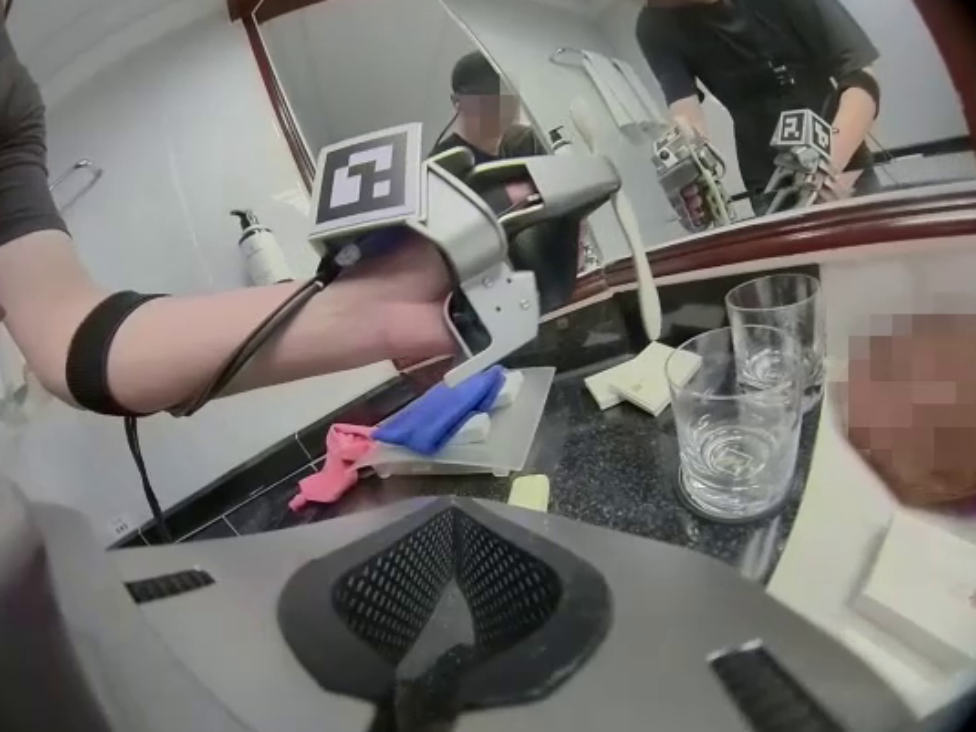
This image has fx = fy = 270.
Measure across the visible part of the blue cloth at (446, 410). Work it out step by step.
Physical size ≈ 15.1 cm
Opposite edges: (400, 445), (502, 370)
Size in the image = √((502 − 400)² + (445 − 370)²) = 127 px
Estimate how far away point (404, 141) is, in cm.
12.1
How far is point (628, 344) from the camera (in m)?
0.34
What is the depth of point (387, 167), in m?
0.12
